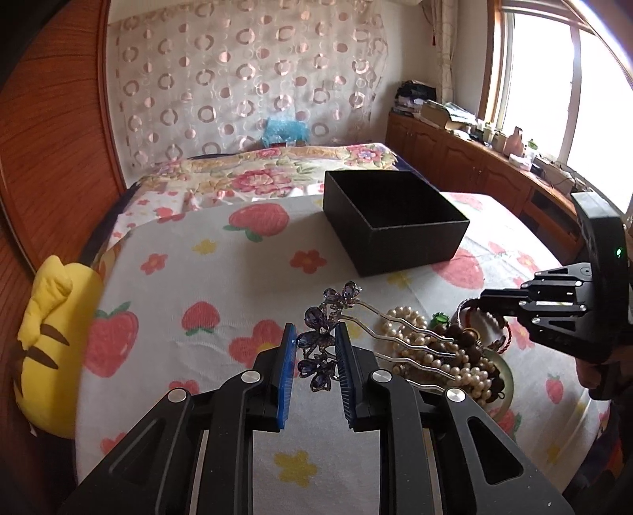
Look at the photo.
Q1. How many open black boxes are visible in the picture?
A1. There is one open black box.

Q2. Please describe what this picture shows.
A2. A black gripper holds a hair ornament with dark purple flowers above a table covered with a strawberry-patterned cloth, on which there are an open black box and a pile of beaded jewellery, in a room with a bed and a window.

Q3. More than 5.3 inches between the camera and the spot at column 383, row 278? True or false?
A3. True

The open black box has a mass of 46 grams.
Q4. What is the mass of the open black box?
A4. The mass of the open black box is 46 grams.

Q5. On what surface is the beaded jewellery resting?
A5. A white cloth with strawberries and flowers

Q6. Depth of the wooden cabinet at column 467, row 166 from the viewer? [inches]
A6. 50.3 inches

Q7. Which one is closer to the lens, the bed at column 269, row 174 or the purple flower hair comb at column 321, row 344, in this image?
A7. The purple flower hair comb

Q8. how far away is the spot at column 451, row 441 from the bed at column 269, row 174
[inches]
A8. 45.9 inches

